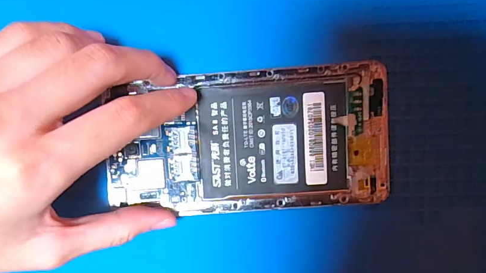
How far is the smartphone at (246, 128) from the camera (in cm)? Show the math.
Edge pixels: (105, 165), (389, 147)
Physical size across the view ~ 14.3 cm
Size in the image = sqrt((389 - 105)**2 + (165 - 147)**2) = 285 px
Focal length ~ 350 px
Depth = focal length * physical size / size in the image = 350 * 14.3 / 285 = 17.6 cm
